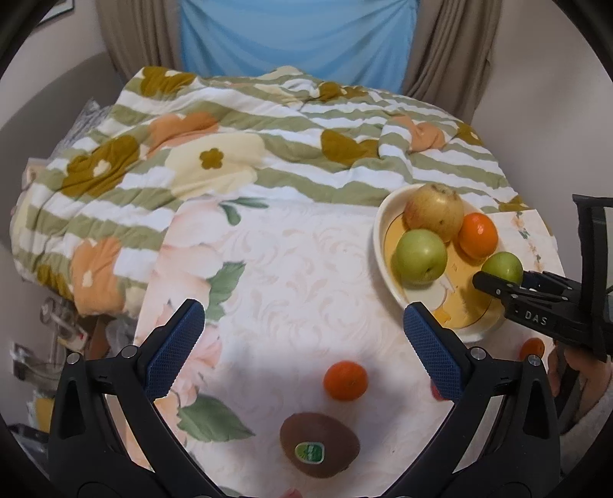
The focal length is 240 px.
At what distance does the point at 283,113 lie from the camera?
702 millimetres

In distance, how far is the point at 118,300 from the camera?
0.395 m

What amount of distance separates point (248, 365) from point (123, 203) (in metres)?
0.601

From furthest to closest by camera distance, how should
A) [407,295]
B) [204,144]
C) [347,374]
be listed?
1. [204,144]
2. [407,295]
3. [347,374]

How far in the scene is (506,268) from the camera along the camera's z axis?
169 millimetres

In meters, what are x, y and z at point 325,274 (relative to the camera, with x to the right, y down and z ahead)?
(0.020, 0.040, 0.235)

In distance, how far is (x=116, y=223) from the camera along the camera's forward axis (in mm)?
474

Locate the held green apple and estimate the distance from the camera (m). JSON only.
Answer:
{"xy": [502, 266], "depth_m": 0.173}

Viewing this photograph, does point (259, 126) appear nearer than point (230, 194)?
No

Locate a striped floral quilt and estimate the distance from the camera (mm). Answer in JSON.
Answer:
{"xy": [230, 153], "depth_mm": 576}

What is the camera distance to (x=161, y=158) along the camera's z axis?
1.842 ft

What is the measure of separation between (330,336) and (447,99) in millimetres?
1493

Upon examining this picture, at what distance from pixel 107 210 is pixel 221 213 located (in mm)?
508

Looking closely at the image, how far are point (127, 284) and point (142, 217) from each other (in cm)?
17.6

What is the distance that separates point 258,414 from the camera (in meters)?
0.154

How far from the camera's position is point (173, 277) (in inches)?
8.63

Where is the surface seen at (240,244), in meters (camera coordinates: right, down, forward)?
(-0.070, 0.012, 0.249)

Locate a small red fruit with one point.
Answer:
[437,393]

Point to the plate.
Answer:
(383,233)

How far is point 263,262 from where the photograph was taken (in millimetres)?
239

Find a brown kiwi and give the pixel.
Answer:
(319, 444)

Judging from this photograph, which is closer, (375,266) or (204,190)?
(375,266)
